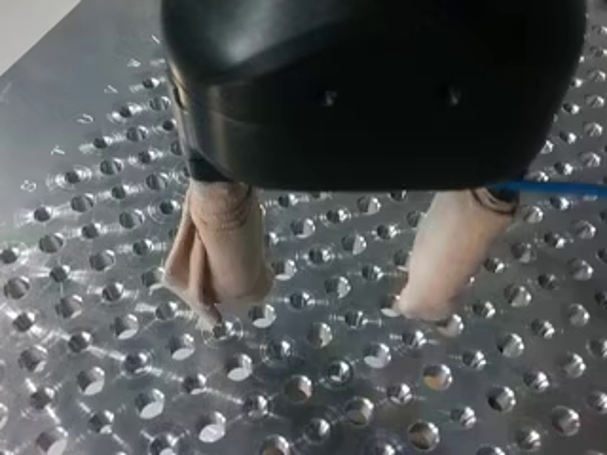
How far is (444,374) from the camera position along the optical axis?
18.1 centimetres

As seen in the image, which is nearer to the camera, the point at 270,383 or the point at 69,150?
the point at 270,383

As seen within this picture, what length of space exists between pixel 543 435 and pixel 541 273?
59 millimetres

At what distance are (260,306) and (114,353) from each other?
1.89 inches

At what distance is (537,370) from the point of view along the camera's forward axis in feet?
0.60

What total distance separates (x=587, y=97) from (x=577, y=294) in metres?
0.11

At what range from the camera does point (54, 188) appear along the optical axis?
21.8 centimetres

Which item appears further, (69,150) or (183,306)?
(69,150)

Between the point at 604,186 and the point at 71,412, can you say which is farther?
the point at 604,186

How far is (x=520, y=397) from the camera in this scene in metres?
0.18

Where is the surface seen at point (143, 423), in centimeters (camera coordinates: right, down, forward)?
(-4.6, 5.7, 16.6)

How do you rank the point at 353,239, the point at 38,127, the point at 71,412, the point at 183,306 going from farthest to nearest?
1. the point at 38,127
2. the point at 353,239
3. the point at 183,306
4. the point at 71,412

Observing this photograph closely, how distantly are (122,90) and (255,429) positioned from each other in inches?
6.33

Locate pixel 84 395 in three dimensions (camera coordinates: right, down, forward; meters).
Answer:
(-0.065, 0.050, 0.171)

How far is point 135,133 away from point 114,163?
1.9 centimetres

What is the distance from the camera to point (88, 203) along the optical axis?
21.5 cm

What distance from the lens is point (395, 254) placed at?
209mm

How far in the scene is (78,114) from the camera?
24.3 centimetres

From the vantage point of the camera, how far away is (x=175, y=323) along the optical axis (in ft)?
0.61

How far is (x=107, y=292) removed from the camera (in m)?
0.19

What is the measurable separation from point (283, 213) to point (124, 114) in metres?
0.09

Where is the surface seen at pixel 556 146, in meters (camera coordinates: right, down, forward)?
(0.108, -0.034, 0.247)

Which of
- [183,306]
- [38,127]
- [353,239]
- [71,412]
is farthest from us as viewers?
[38,127]
